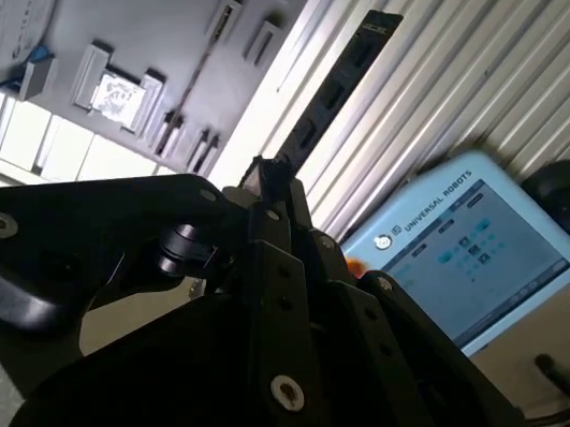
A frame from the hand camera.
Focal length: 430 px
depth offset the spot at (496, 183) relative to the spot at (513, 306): -76 millimeters
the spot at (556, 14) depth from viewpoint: 370 millimeters
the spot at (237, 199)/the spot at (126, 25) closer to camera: The spot at (237, 199)
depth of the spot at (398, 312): 107 millimeters
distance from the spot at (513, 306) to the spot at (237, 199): 459 millimeters
